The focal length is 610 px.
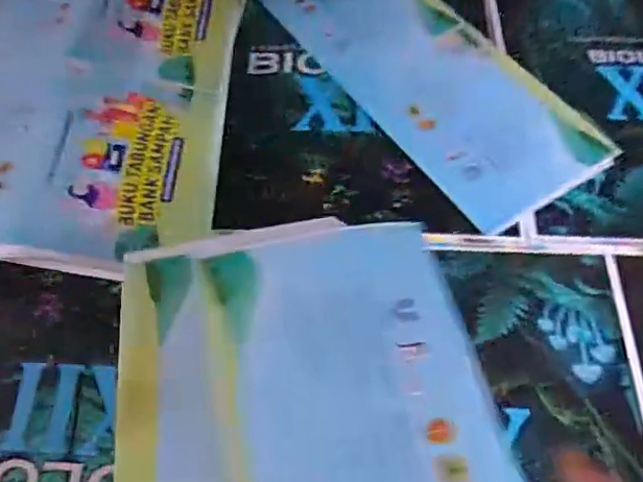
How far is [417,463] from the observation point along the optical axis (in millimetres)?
229

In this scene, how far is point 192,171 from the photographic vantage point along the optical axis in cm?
41.3

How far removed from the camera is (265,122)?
46.1 cm

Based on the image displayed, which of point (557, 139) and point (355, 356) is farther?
point (557, 139)

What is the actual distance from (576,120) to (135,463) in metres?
0.363

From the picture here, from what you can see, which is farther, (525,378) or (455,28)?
(455,28)

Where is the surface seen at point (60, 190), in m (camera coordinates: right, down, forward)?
(-0.169, -0.033, 0.378)

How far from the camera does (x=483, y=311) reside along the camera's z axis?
0.382 meters

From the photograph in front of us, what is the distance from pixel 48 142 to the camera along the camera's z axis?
1.284 feet

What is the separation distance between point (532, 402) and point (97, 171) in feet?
0.994

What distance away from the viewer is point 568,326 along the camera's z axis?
1.248ft

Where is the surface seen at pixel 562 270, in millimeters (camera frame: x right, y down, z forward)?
(152, 20, 403)

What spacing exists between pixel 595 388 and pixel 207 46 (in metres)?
0.356

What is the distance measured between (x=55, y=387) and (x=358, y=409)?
0.206 metres

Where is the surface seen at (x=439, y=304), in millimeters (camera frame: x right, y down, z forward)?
(50, 27, 264)

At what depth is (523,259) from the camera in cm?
40.8

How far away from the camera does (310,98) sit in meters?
0.473

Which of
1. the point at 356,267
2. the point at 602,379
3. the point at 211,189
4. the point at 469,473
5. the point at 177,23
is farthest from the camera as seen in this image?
the point at 177,23

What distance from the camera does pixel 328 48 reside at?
1.609 ft

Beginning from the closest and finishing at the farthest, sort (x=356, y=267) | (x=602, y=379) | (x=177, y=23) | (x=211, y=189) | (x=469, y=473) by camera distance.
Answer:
(x=469, y=473) < (x=356, y=267) < (x=602, y=379) < (x=211, y=189) < (x=177, y=23)

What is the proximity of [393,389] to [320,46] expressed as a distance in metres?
0.330

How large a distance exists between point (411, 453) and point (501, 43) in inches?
15.12
